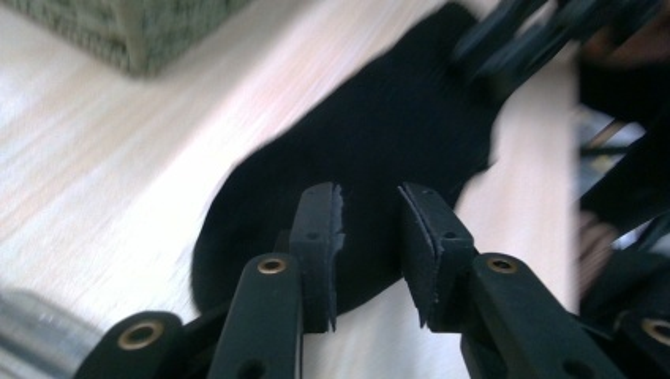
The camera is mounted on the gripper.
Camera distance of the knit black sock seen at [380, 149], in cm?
15.0 cm
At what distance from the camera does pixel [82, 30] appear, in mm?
128 mm
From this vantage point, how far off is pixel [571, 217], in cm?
17.4 cm
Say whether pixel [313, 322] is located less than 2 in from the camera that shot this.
no
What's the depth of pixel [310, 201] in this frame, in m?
0.091 m
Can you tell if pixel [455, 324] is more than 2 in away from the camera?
yes
